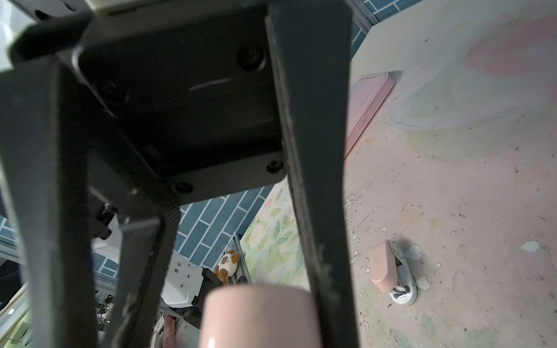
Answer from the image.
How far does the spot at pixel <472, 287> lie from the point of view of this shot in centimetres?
It's about 22.3 cm away.
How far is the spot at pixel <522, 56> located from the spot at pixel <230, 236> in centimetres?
Looks like 73.0 cm.
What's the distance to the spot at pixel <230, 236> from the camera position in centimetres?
The spot at pixel <230, 236> sits about 78.3 cm away.
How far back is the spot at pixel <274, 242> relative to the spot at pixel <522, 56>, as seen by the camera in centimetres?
The gap is 25.0 cm.
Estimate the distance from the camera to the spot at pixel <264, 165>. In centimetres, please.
It's 8.8 cm away.
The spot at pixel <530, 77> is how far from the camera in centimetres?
It's roughly 28.7 cm from the lens.
